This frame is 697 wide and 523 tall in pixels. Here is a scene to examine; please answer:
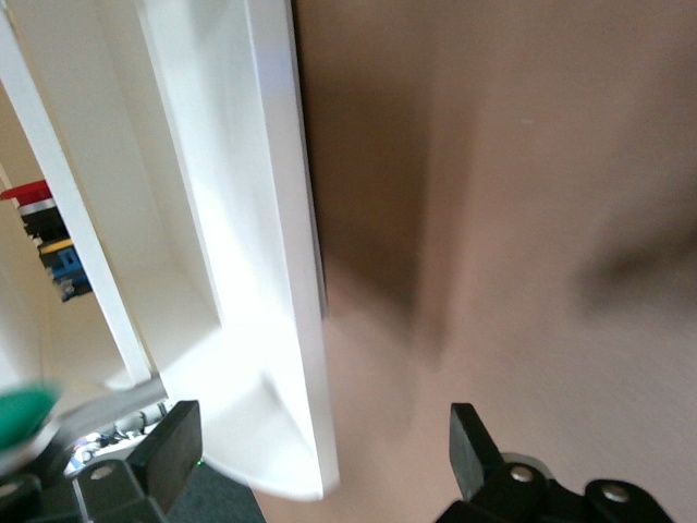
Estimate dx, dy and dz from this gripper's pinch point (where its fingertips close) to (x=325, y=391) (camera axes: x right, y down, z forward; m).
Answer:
(-0.003, 0.001, 0.047)

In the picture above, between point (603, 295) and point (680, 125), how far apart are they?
61 millimetres

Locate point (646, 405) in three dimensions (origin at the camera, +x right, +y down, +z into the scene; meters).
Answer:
(0.107, 0.051, 0.153)

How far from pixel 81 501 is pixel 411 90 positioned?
19.9 centimetres

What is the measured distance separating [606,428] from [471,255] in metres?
0.091

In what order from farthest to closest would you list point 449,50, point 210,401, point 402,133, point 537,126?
point 210,401 → point 402,133 → point 449,50 → point 537,126

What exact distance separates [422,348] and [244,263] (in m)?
0.129

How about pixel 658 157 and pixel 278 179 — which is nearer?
pixel 658 157

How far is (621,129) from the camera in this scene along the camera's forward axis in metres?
0.132

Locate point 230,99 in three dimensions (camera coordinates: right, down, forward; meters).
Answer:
(-0.063, -0.086, 0.217)

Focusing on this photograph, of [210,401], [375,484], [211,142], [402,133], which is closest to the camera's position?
[402,133]

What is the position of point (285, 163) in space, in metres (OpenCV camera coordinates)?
(-0.025, -0.039, 0.160)

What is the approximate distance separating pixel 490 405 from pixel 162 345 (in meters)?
0.262

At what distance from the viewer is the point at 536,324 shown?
0.183m

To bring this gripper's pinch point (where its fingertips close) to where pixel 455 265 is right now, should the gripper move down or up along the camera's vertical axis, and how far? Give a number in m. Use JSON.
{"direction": "up", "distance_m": 0.063}

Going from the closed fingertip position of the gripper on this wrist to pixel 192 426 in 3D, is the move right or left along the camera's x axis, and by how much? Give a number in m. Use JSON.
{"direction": "left", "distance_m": 0.045}

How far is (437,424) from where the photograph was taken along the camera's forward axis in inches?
10.89

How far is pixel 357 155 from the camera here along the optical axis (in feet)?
0.852

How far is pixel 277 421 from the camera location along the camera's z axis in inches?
11.14

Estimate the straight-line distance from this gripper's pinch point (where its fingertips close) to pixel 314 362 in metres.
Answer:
0.039

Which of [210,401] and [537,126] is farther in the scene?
[210,401]

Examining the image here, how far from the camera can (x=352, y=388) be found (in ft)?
1.233

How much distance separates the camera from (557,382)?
18.3 centimetres

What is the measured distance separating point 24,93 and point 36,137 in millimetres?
21

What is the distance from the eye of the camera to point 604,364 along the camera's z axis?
0.161m

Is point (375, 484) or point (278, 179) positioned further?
point (375, 484)

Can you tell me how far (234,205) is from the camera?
0.262 m
